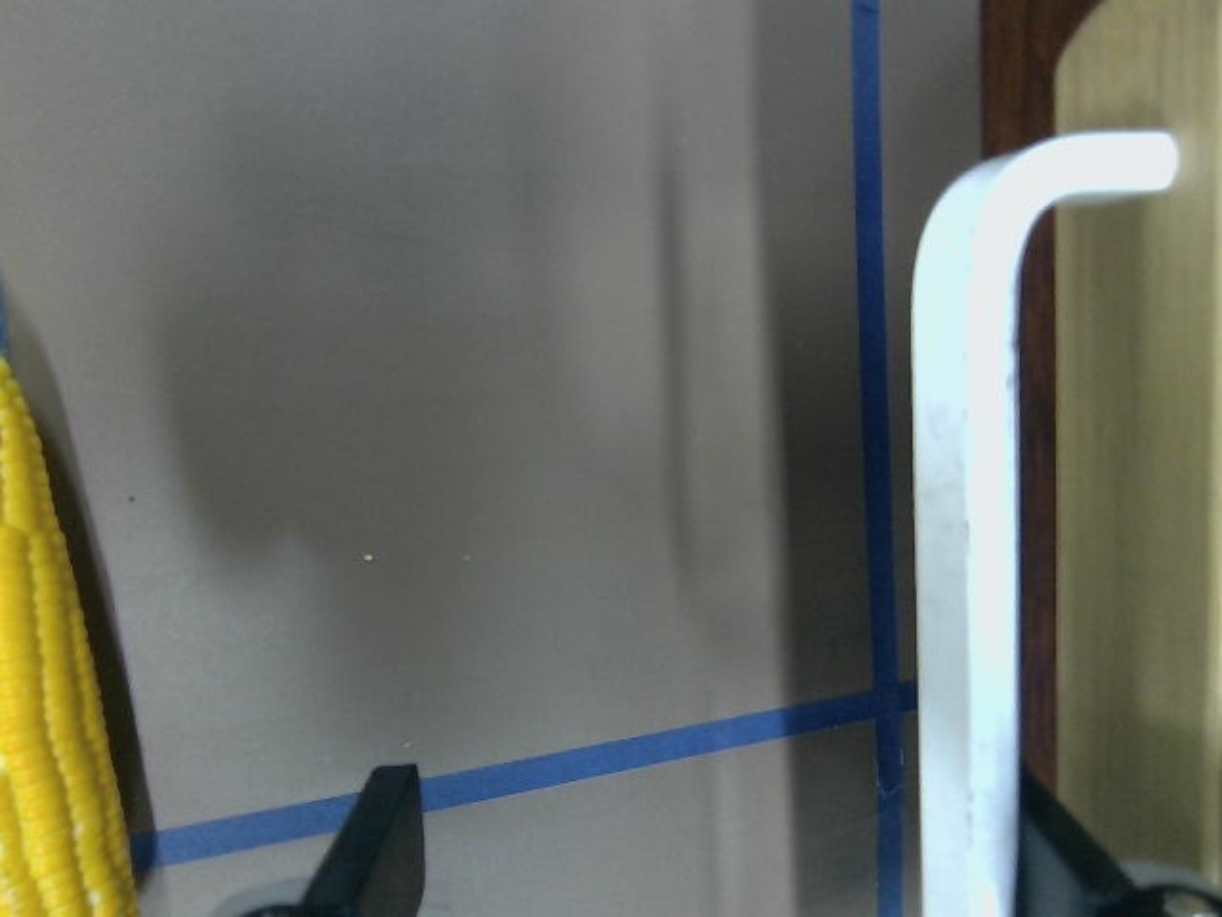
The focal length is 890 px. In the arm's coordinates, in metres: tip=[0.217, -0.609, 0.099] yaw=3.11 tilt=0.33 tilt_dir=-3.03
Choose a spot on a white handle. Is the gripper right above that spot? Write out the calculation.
White handle: at (963, 574)
Spot straight below the gripper: (550, 639)
Gap right in the image ≈ 0.025 m
Gap up in the image ≈ 0.043 m
Image right, in the arm's axes = (cos(yaw), sin(yaw)) = (cos(3.11), sin(3.11)) = (-1.000, 0.032)
Image up, in the arm's axes = (-sin(yaw), cos(yaw)) = (-0.032, -1.000)
Move = gap right × image right + gap up × image up = 0.025 × (-1.000, 0.032) + 0.043 × (-0.032, -1.000) = (-0.026, -0.042) m
Goal = tip + move = (0.217, -0.609) + (-0.026, -0.042) = (0.191, -0.651) m
Distance to move = √((-0.026)² + (-0.042)²) = 0.049 m
Lined up (within 0.02 m)? 0.049 ≥ 0.02, so no
